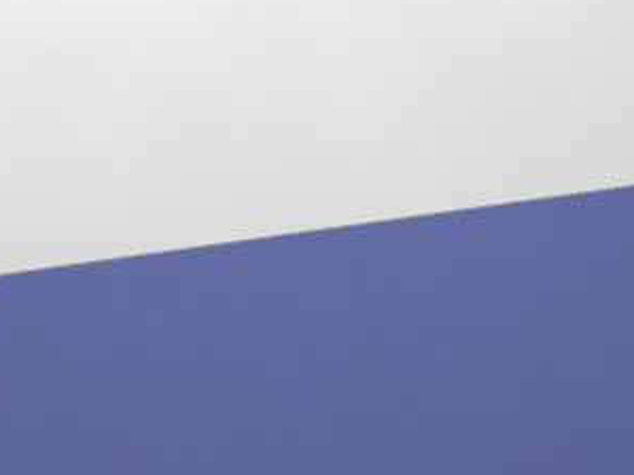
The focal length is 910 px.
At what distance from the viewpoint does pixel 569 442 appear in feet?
4.769

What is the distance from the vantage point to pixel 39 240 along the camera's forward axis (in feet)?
1.431

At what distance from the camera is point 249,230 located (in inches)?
17.24

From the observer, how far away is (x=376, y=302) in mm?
1343

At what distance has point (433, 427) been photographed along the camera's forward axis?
56.47 inches

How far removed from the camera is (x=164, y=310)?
133.7cm

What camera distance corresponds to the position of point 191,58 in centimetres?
40.3

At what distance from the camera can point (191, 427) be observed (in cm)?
142.0
